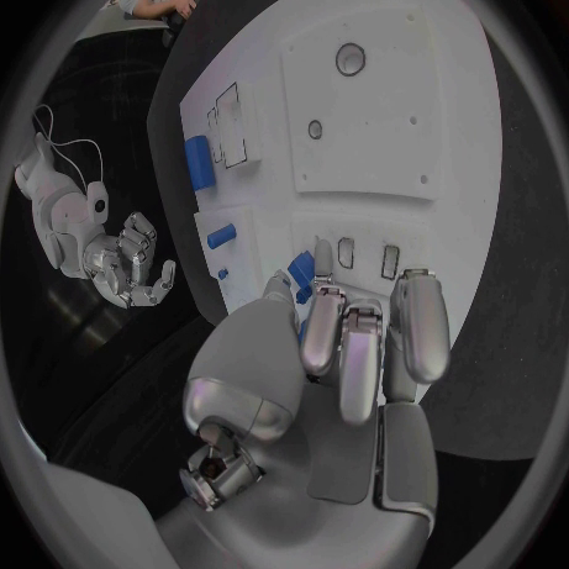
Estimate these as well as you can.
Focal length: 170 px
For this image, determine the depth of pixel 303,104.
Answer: 10.6 cm
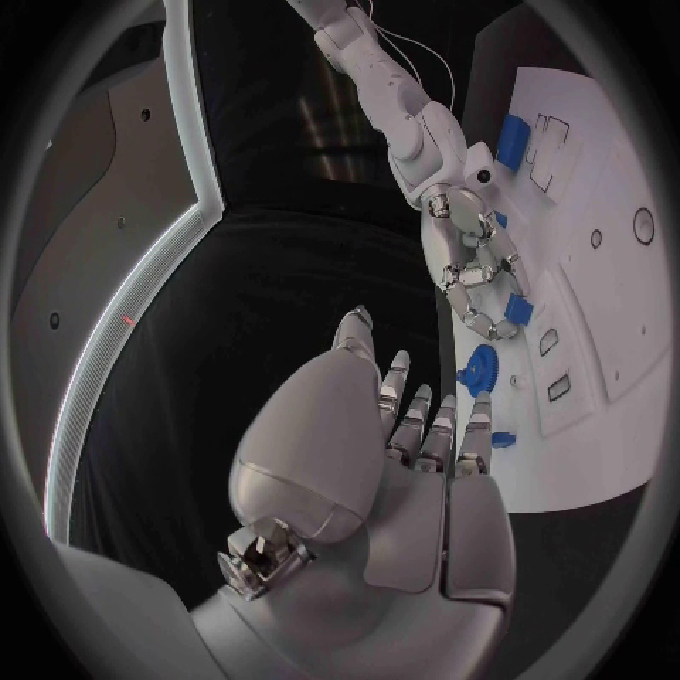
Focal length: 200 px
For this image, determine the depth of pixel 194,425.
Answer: 47.3 cm
